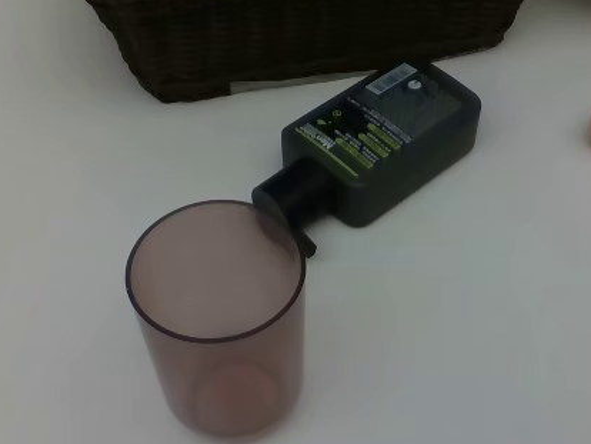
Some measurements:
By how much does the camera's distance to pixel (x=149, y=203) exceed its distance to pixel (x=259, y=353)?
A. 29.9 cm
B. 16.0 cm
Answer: B
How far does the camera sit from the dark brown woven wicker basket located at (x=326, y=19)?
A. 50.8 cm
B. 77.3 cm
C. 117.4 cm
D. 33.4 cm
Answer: A
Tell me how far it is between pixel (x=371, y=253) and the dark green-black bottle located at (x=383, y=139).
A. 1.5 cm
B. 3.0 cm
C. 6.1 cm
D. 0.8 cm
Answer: C
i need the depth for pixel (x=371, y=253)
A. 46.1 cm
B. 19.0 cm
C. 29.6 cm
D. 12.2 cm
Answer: A
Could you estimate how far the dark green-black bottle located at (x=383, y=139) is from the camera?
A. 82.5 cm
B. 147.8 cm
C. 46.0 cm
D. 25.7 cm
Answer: C
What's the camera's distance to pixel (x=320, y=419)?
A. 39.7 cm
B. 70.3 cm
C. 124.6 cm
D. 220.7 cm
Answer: A
